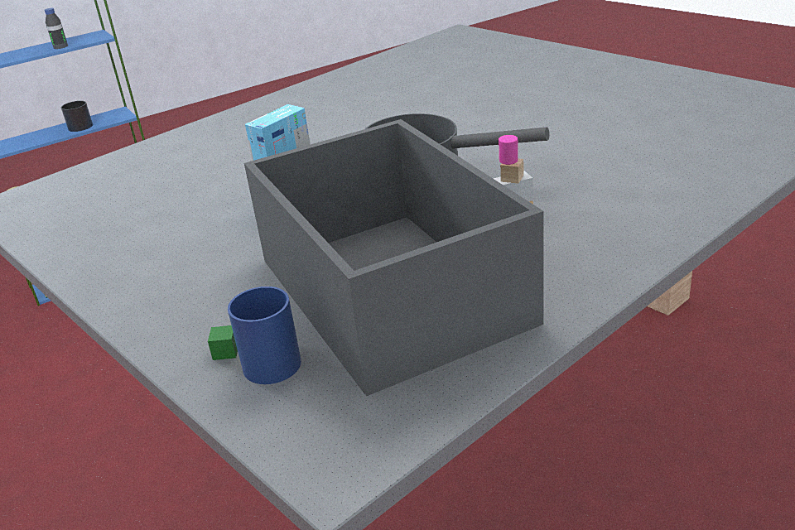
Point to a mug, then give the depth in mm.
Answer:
(265,337), 980 mm

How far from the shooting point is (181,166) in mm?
1629

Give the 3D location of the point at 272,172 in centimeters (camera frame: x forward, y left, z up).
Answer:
(120.2, 18.5, 13.7)

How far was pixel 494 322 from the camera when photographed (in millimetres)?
1025

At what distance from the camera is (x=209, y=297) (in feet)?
3.942

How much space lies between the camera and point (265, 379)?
1.013 metres

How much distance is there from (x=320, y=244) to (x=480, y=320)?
0.223 metres

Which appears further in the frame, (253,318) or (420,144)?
(420,144)

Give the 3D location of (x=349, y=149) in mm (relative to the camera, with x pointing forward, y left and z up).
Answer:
(1244, 73, 178)

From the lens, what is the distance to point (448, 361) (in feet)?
3.340

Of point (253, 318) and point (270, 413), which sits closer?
point (270, 413)

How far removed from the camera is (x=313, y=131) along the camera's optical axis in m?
1.721

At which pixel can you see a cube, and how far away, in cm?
[512, 172], 126.9 cm

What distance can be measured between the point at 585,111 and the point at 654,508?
38.17 inches

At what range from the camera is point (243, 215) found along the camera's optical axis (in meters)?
1.417

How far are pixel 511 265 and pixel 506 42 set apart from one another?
127.4cm

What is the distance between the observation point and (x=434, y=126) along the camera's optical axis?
1.489 meters

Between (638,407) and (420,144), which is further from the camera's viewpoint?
(638,407)

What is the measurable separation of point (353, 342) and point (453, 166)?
31.9cm
